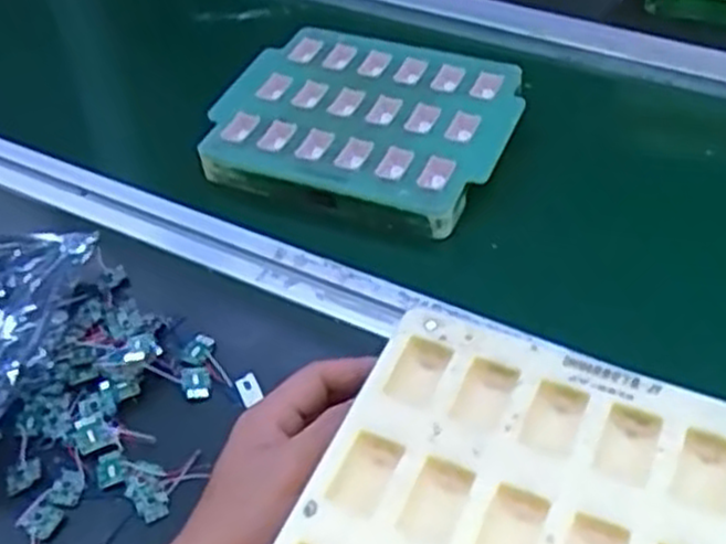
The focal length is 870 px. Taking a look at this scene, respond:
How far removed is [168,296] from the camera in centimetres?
57.1

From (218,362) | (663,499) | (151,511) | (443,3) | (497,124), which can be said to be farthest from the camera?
(443,3)

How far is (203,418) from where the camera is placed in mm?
506

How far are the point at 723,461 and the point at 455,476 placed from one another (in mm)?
113

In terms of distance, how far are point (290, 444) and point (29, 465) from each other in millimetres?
178

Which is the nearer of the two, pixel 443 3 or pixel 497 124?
pixel 497 124

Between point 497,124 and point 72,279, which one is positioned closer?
point 72,279

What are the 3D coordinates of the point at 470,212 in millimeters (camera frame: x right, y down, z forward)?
(79, -44, 633)

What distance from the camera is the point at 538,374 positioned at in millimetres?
388

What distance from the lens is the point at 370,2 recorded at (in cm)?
82.1

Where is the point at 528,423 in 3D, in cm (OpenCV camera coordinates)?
(7.2, 6.5, 37.3)

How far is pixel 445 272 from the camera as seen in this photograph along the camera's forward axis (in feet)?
2.22

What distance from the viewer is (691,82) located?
71.0 cm

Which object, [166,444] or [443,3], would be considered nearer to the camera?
[166,444]

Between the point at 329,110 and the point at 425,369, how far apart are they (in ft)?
1.06

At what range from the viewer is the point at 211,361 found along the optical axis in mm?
531

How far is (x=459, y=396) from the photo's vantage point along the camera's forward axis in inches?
15.19

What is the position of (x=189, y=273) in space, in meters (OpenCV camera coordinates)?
(-0.116, 0.001, 0.584)

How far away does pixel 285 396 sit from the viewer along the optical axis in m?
0.43

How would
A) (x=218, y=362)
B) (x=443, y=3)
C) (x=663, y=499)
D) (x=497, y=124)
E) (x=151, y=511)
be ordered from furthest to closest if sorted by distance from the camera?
(x=443, y=3) > (x=497, y=124) > (x=218, y=362) > (x=151, y=511) > (x=663, y=499)

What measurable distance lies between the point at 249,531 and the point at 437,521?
0.09 metres

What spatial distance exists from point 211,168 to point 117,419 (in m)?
0.22

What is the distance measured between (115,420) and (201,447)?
0.178 feet
